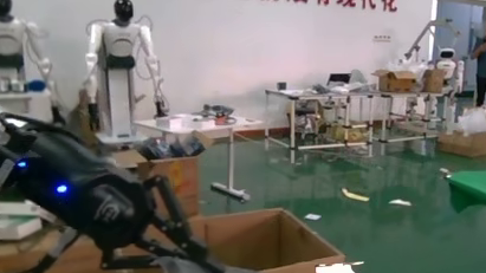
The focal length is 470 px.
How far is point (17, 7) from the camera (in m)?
4.319
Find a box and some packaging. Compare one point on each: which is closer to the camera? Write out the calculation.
Box: at (270, 242), depth ≈ 89.0 cm
Packaging: at (393, 80), depth ≈ 484.0 cm
Comparison: 89.0 < 484.0
Closer to the camera: box
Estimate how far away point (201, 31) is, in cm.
521.0
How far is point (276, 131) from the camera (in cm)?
581.7
